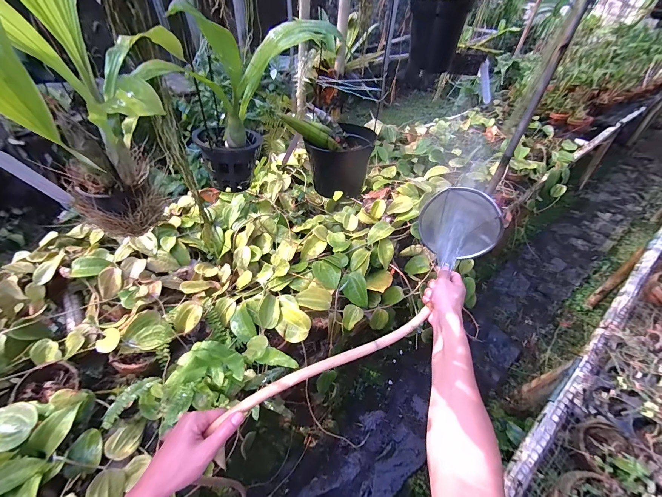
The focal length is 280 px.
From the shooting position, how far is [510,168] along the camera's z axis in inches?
58.03

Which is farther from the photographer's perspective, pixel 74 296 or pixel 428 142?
pixel 428 142

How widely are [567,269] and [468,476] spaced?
6.777 feet

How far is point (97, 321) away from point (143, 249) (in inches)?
11.16

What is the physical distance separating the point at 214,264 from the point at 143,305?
0.973 ft

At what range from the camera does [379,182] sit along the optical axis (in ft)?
4.243

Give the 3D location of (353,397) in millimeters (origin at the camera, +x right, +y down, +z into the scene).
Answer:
(109, 734, 1374)

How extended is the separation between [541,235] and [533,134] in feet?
2.418

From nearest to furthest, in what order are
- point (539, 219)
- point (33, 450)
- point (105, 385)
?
1. point (33, 450)
2. point (105, 385)
3. point (539, 219)

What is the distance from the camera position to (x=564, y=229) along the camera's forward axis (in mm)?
2119

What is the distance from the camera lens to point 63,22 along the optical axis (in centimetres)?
22.9

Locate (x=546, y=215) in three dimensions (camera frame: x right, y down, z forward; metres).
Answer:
(1.709, -0.265, 2.216)

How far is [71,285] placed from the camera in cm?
102.2

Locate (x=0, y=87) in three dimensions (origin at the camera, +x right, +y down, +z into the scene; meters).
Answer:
(-0.102, -0.050, 0.086)

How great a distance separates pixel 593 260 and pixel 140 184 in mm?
2574

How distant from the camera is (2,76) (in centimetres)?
8.5

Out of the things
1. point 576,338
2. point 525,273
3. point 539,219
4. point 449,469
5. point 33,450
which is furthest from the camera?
point 539,219

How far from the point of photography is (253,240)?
3.597 feet

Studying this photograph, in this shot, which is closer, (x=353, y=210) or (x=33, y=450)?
(x=33, y=450)

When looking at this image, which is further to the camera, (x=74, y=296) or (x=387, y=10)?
(x=387, y=10)

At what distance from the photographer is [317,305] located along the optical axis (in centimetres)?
90.9

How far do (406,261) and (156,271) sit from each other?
95.3 centimetres

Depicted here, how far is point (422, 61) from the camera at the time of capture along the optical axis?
558 millimetres
